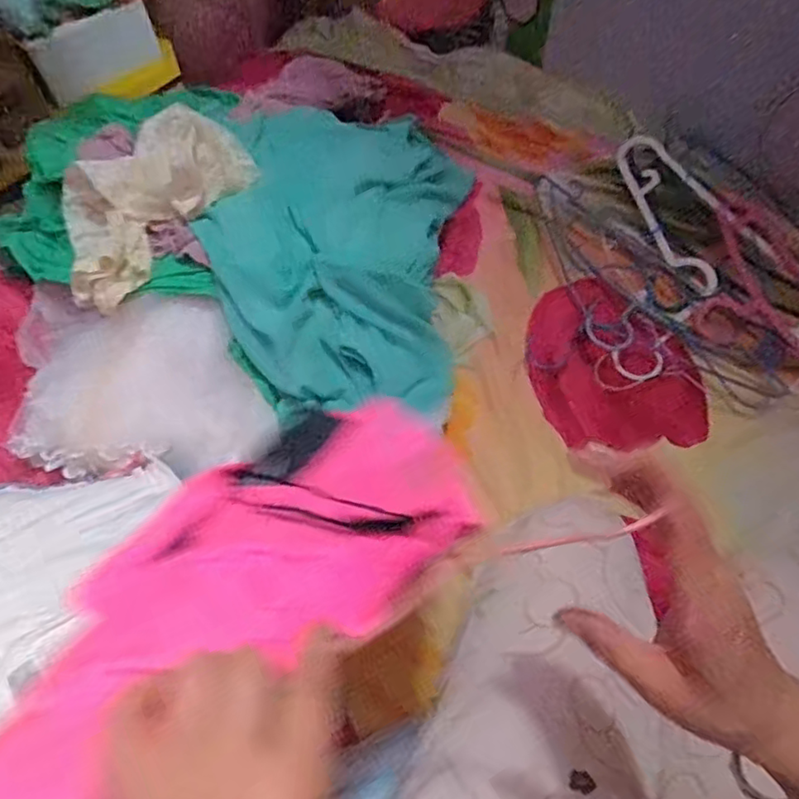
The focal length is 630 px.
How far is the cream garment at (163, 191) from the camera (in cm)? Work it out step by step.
Edge pixels: (74, 301), (240, 143)
Actual span ≈ 25.2 cm
Span in pixels = √((240 - 74)² + (301 - 143)²) = 229 px
Depth = focal length × actual span / span in pixels = 630 × 25.2 / 229 = 69.3 cm
